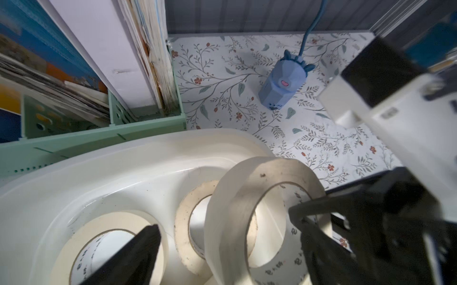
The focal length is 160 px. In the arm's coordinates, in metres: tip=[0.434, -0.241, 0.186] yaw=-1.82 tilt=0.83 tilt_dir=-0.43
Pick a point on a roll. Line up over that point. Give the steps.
Roll: pixel (131, 222)
Spot straight below the gripper: (207, 213)
Offset right in the picture ≈ -0.100 m
Offset up in the picture ≈ -0.006 m
Picture right, in the arm's axes = (cos(yaw), sin(yaw)) = (cos(-1.82), sin(-1.82)) = (-0.247, -0.969)
Picture up, in the arm's axes = (-sin(yaw), cos(yaw)) = (0.969, -0.247)
Move = offset right * picture right + offset up * picture up = -0.100 * (-0.247, -0.969) + (-0.006) * (0.969, -0.247) = (0.019, 0.098) m
Goal = tip + move = (0.434, -0.241) + (0.019, 0.098) = (0.453, -0.143) m
Distance to move = sqrt(0.019^2 + 0.098^2) = 0.100 m
Lined up before the move (within 0.02 m)? 0.100 >= 0.02, so no
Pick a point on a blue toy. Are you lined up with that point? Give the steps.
Blue toy: pixel (288, 76)
Spot straight below the gripper: (207, 213)
Offset right in the picture ≈ 0.119 m
Offset up in the picture ≈ 0.200 m
Picture right, in the arm's axes = (cos(yaw), sin(yaw)) = (cos(-1.82), sin(-1.82)) = (-0.247, -0.969)
Picture up, in the arm's axes = (-sin(yaw), cos(yaw)) = (0.969, -0.247)
Move = offset right * picture right + offset up * picture up = 0.119 * (-0.247, -0.969) + 0.200 * (0.969, -0.247) = (0.164, -0.165) m
Goal = tip + move = (0.434, -0.241) + (0.164, -0.165) = (0.598, -0.406) m
Distance to move = sqrt(0.164^2 + (-0.165)^2) = 0.233 m
Lined up (within 0.02 m)? 0.233 >= 0.02, so no
